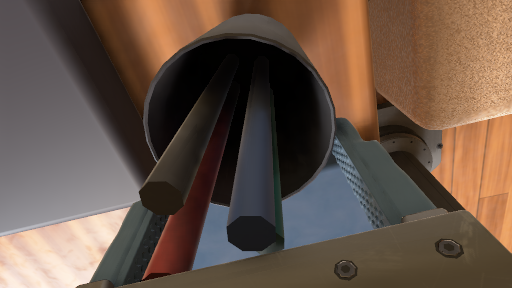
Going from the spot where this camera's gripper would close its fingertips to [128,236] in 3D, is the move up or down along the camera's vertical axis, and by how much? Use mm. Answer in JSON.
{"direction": "down", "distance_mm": 29}

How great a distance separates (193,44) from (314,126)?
85mm

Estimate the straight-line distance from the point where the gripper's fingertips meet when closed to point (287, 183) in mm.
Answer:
24

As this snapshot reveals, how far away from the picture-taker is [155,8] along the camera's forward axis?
0.255 meters

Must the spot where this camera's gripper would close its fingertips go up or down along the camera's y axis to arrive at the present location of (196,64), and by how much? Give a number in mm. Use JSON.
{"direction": "up", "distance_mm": 69}

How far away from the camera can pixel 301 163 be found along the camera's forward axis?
0.519 ft

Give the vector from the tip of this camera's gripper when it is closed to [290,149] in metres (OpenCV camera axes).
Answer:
(0.024, -0.004, 0.028)

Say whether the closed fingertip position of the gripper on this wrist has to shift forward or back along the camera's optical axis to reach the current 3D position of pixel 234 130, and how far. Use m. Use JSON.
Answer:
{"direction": "forward", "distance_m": 0.075}

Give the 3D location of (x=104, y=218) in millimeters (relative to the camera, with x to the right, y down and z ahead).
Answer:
(-208, 102, 380)

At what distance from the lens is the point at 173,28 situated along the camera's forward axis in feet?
0.862

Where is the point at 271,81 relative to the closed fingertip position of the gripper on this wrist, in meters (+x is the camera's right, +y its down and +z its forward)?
(0.015, -0.063, 0.092)

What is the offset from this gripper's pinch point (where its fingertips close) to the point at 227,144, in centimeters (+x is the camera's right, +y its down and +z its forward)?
(-2.0, -0.7, 5.2)

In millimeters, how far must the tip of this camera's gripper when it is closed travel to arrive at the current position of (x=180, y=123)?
54

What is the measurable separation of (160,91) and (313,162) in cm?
8.6

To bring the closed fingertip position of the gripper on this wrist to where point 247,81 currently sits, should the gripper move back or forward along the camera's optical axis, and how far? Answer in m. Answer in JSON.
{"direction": "forward", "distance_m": 0.092}

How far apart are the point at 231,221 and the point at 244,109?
20.3cm

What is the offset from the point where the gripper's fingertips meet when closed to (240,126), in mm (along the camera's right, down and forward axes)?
(-12, -22, 84)

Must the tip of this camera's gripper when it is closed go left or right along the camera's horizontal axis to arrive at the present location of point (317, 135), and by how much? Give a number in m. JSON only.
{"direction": "right", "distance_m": 0.036}

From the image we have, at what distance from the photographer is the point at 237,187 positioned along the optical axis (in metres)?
0.073

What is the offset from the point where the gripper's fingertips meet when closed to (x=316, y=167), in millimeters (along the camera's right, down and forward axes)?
(32, 5, -14)
